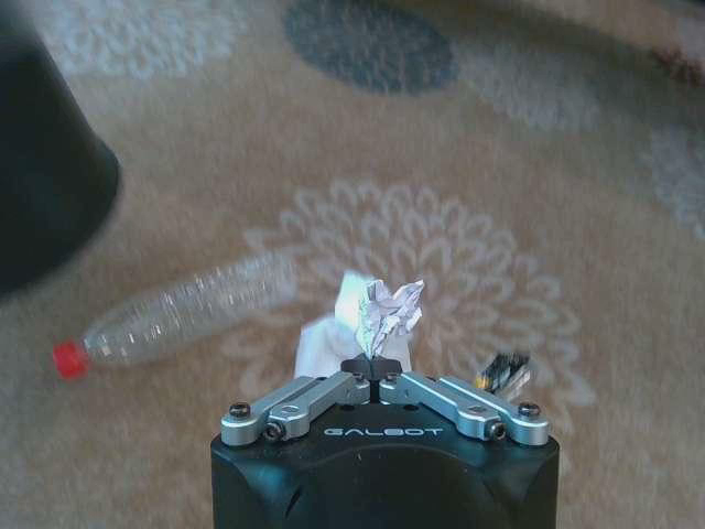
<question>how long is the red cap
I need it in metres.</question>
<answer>0.031 metres</answer>
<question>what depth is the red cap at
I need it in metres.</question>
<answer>0.373 metres</answer>
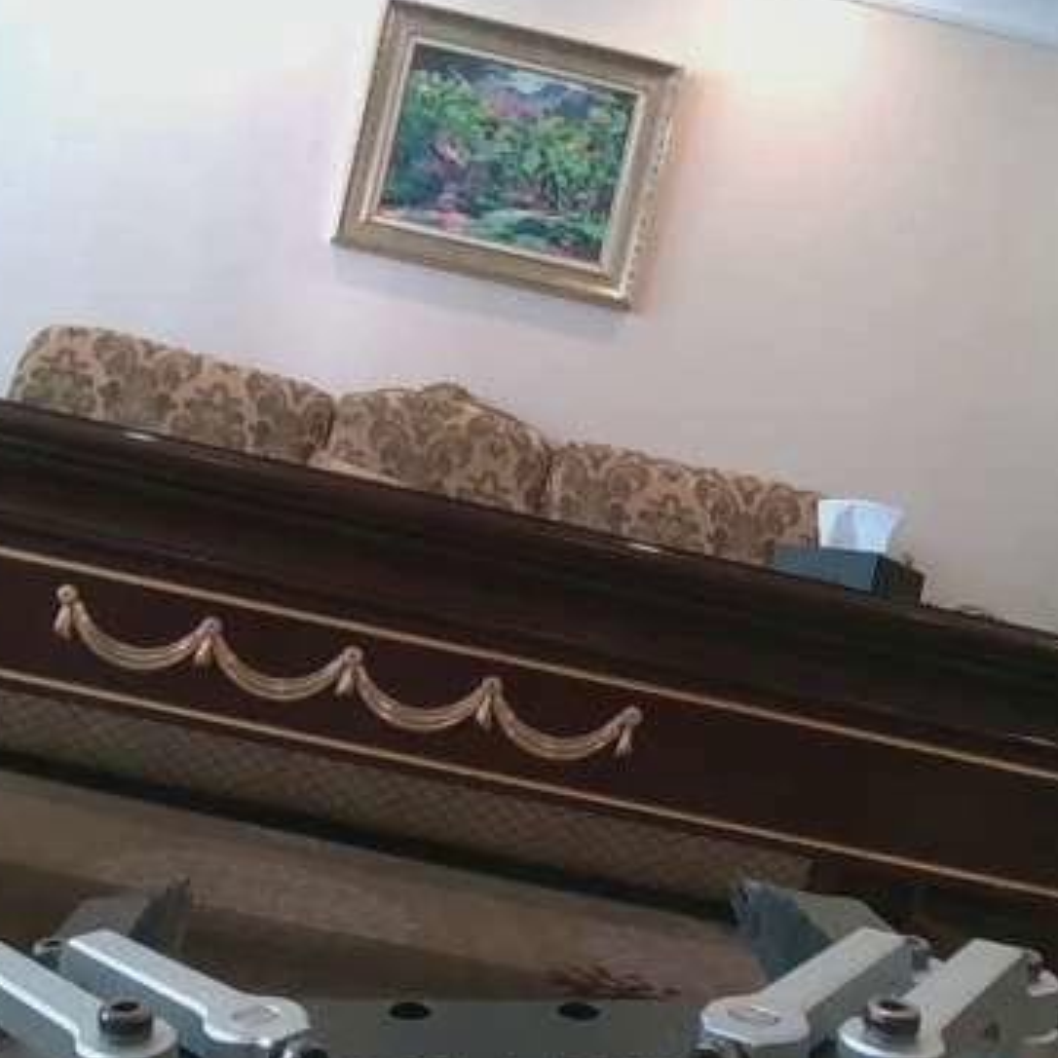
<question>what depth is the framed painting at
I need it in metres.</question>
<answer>3.043 metres</answer>
